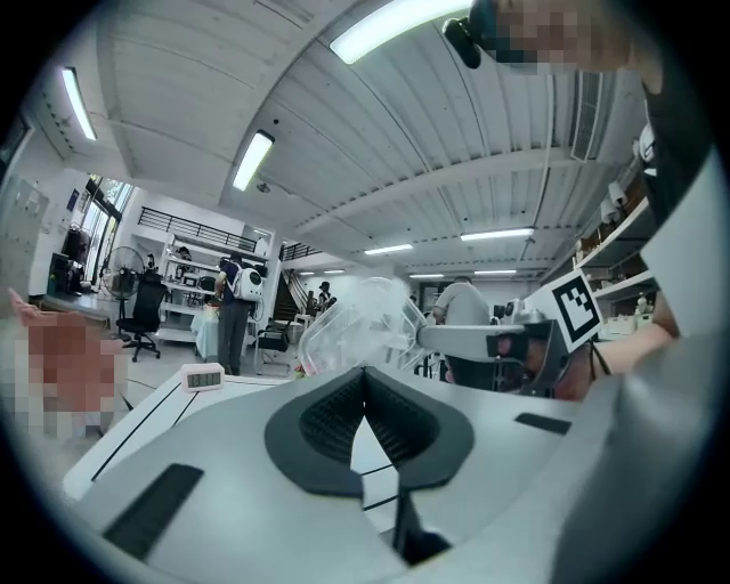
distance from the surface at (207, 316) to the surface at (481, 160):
3.92 metres.
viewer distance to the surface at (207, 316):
1.83 metres.
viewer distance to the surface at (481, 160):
1.44 metres.
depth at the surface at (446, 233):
3.39 metres.
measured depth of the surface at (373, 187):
2.37 metres.
